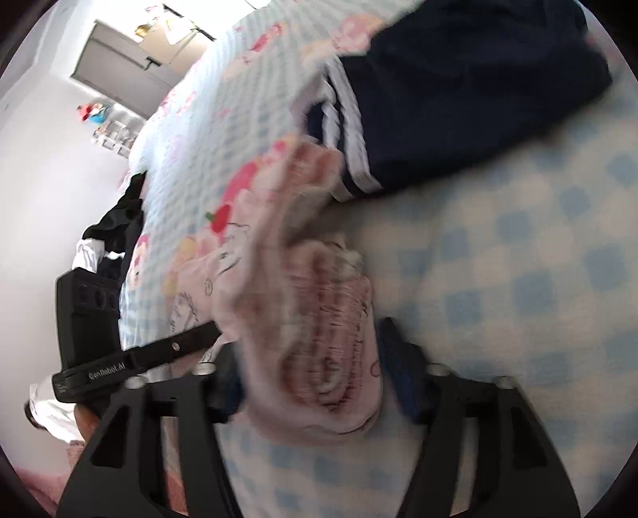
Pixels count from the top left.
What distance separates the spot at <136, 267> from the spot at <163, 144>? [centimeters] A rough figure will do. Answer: 41 centimeters.
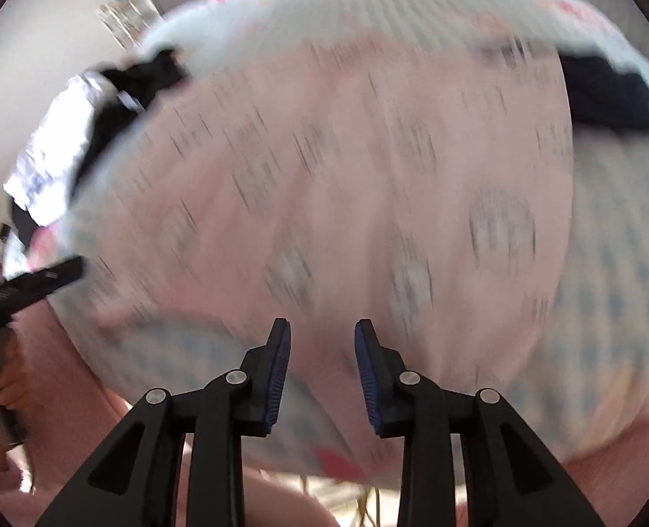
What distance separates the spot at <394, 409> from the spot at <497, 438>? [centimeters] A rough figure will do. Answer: 3 centimeters.
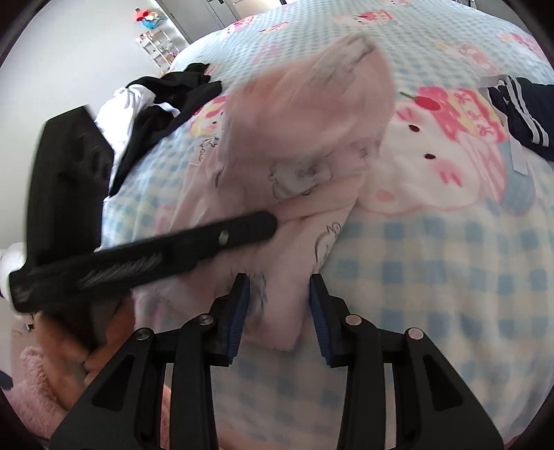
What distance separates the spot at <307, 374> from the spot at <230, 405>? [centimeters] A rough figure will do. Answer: 7 centimeters.
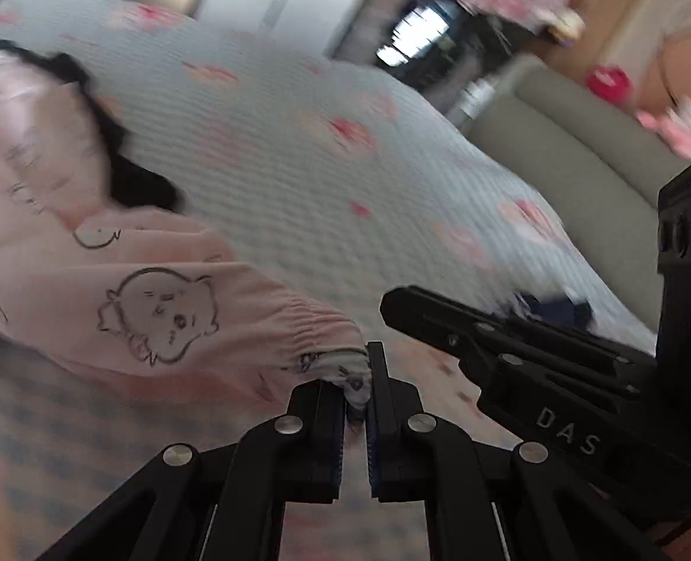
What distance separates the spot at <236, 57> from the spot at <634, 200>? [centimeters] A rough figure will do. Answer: 119 centimeters.
